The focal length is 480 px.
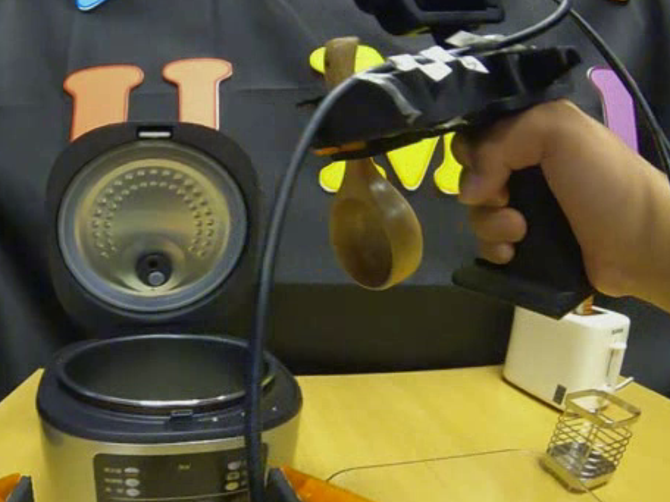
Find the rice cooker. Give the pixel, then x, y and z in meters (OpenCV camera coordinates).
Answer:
(163, 455), at (-0.102, 0.153, 0.262)

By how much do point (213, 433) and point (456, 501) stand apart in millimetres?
274

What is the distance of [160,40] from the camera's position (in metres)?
0.730

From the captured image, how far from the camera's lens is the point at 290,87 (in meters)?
0.739

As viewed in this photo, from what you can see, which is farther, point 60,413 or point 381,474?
point 381,474

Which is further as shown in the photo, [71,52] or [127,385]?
[71,52]

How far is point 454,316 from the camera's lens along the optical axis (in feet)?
2.583

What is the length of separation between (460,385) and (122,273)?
22.51 inches

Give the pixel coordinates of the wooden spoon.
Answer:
(373, 229)

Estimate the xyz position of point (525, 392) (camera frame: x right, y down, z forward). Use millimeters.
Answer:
(331, 239, 690)

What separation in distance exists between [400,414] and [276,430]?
355 mm

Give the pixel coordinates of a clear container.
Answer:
(481, 486)

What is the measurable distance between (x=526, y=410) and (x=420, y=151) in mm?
468

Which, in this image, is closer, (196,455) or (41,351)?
(196,455)

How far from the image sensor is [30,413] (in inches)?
18.88

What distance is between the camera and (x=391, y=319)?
2.547ft

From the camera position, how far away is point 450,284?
0.767 meters

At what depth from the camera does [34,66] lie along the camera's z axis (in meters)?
0.684

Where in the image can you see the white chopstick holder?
[592, 442]

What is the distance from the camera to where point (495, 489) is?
40.8 centimetres

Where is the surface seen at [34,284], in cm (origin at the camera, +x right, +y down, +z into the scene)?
(-52.2, 6.2, 69.4)
